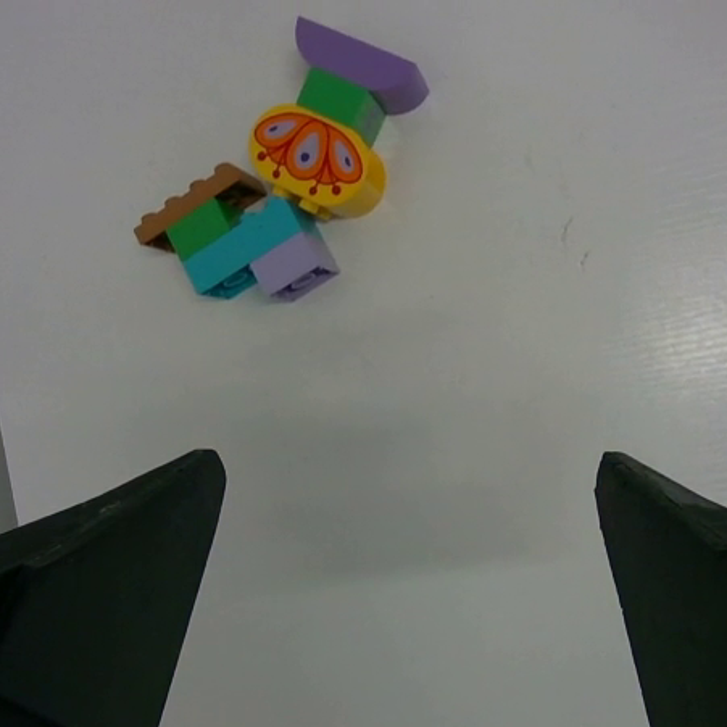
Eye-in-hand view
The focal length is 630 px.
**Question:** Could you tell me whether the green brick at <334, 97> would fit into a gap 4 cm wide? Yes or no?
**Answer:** Yes.

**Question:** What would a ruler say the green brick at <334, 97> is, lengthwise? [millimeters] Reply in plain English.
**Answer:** Lengthwise, the green brick at <334, 97> comes in at around 40 mm.

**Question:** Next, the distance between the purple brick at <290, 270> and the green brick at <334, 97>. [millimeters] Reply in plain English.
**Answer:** A string stretched from the purple brick at <290, 270> to the green brick at <334, 97> would measure 83 mm.

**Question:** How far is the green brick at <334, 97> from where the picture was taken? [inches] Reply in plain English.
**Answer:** The green brick at <334, 97> sits 11.6 in from the camera.

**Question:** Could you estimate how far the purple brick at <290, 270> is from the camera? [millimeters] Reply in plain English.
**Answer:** The estimated depth of the purple brick at <290, 270> from the camera is 303 mm.

